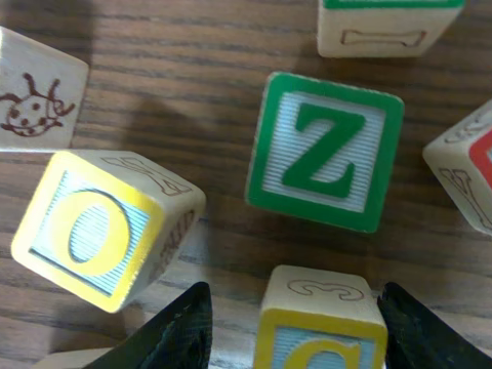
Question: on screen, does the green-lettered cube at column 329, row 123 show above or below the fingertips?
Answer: above

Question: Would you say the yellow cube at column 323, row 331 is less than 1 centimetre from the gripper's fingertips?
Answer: no

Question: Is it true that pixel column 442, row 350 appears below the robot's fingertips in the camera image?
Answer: yes

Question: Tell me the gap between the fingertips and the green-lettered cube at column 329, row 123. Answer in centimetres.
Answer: 5.4 centimetres

